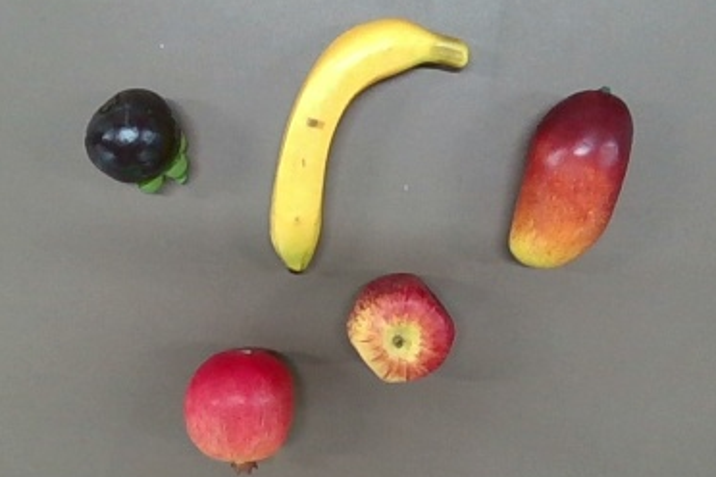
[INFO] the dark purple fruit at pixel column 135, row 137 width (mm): 61
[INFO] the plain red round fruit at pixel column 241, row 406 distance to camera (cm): 49.2
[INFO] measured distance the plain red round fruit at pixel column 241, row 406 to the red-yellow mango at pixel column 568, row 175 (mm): 257
